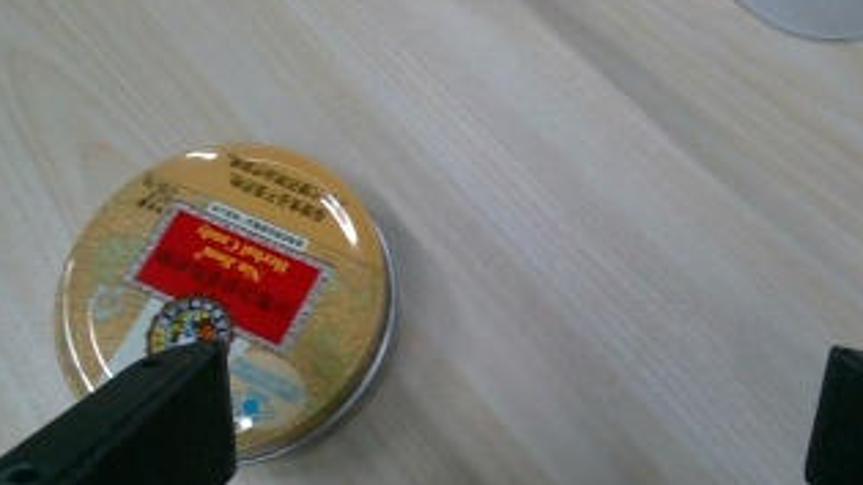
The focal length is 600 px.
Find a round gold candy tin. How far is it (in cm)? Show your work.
Position in the image: (231, 250)
Opposite edges: (82, 233), (383, 350)
Span in the image = √((383 − 82)² + (350 − 233)²) = 323 px
Physical span ≈ 7.0 cm
Distance from the camera = focal length × physical span ÷ span in the image = 600 × 7.0 ÷ 323 = 13.0 cm
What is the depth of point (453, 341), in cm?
14.2
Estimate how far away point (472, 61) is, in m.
0.166
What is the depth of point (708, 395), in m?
0.136
